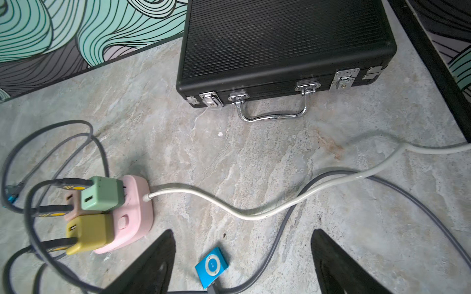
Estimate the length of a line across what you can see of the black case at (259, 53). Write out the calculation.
Physical size ≈ 30.2 cm
Endpoints: (181, 53), (394, 53)
Size in pixels = 394 − 181 = 213 px
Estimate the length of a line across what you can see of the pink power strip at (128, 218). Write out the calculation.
Physical size ≈ 6.4 cm
Endpoints: (112, 212), (150, 227)
Size in pixels = √((150 − 112)² + (227 − 212)²) = 41 px
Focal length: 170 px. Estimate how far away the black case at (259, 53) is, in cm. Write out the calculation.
Distance from the camera = focal length × physical size ÷ size in pixels = 170 × 30.2 ÷ 213 = 24.1 cm
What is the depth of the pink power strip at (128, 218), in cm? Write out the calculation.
Distance from the camera = focal length × physical size ÷ size in pixels = 170 × 6.4 ÷ 41 = 26.5 cm
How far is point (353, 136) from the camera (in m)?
0.240
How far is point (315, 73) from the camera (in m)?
0.228
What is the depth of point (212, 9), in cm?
29.5
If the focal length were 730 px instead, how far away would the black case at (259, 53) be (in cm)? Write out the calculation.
Distance from the camera = focal length × physical size ÷ size in pixels = 730 × 30.2 ÷ 213 = 103.5 cm
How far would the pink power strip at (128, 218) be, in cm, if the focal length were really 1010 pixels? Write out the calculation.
Distance from the camera = focal length × physical size ÷ size in pixels = 1010 × 6.4 ÷ 41 = 157.7 cm
